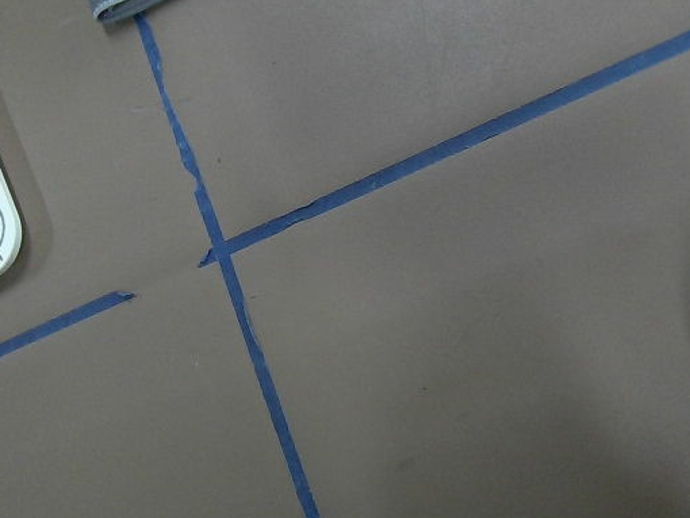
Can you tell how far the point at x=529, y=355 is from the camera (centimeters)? 36.4
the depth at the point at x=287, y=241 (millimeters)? 411
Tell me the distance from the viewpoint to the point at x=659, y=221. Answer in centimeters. 34.5
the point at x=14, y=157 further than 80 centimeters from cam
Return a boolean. false
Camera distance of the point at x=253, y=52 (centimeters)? 42.2
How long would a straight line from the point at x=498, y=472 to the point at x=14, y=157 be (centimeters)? 41.1
